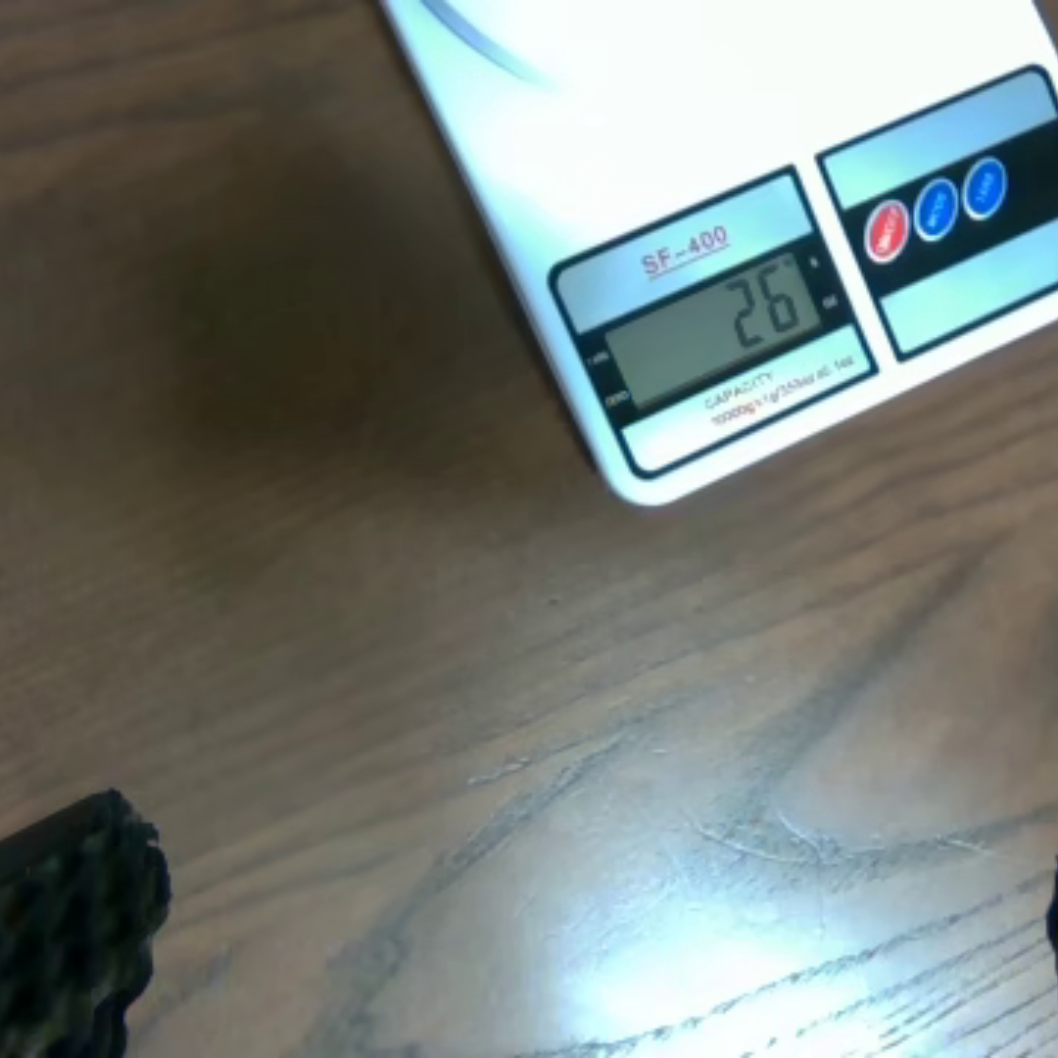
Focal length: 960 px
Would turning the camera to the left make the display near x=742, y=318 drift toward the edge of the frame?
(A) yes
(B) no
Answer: (A) yes
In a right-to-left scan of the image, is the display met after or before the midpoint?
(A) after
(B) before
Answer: (B) before
